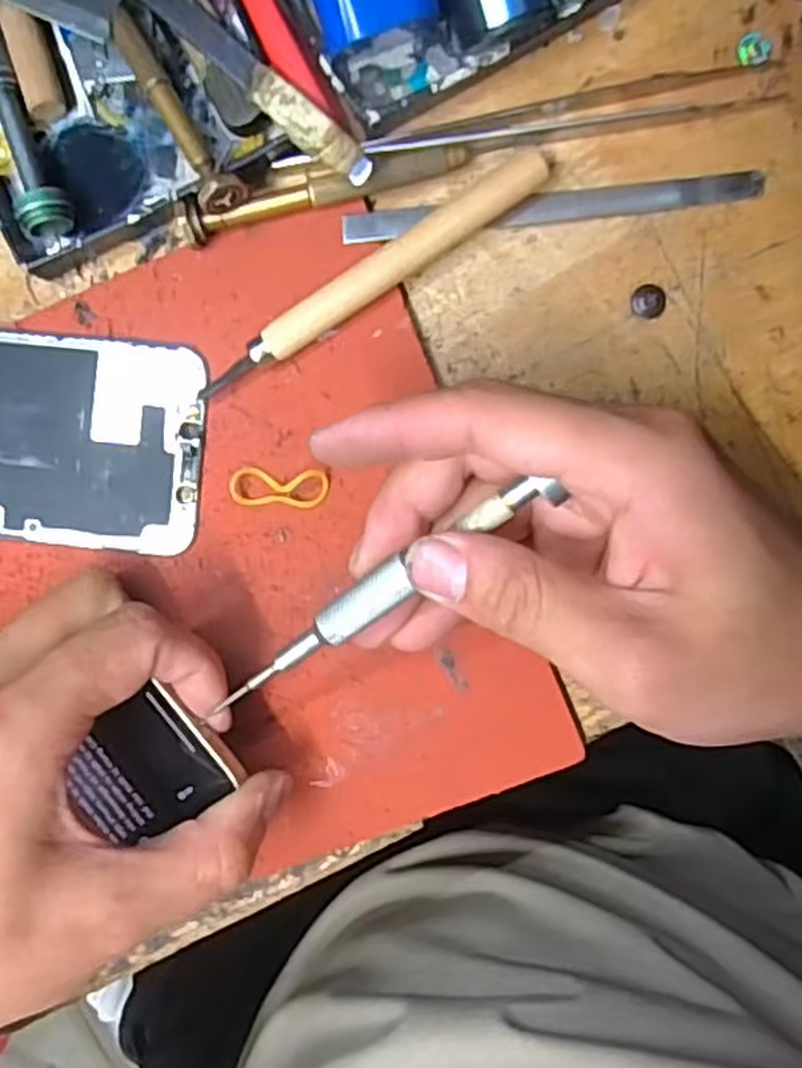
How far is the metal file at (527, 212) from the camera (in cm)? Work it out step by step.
Opposite edges: (341, 231), (763, 186)
Actual size ≈ 13.4 cm
Size in pixels = √((763 - 341)² + (231 - 186)²) = 424 px
Focal length ≈ 800 px
Depth = focal length · actual size / size in pixels = 800 · 13.4 / 424 = 25.3 cm
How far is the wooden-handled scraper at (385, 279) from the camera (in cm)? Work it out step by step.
Opposite edges: (198, 396), (549, 159)
Actual size ≈ 13.2 cm
Size in pixels = √((549 - 198)² + (396 - 159)²) = 424 px
Depth = focal length · actual size / size in pixels = 800 · 13.2 / 424 = 24.9 cm
